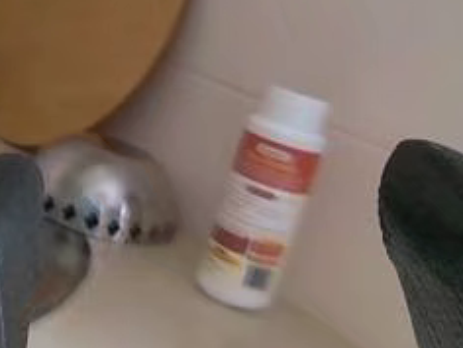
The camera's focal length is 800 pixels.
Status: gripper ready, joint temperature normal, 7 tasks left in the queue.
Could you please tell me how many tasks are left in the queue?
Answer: There are 7 tasks left in the queue.
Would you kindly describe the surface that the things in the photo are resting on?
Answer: They are resting on a pale, cream-coloured surface beside a light wall.
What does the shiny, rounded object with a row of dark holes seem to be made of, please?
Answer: It seems to be made of silvery metal, possibly stainless steel.
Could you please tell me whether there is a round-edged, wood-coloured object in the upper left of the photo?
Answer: Yes, there is a wood-coloured object with a rounded edge in the upper left.
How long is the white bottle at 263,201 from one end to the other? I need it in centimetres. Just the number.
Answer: 13.2
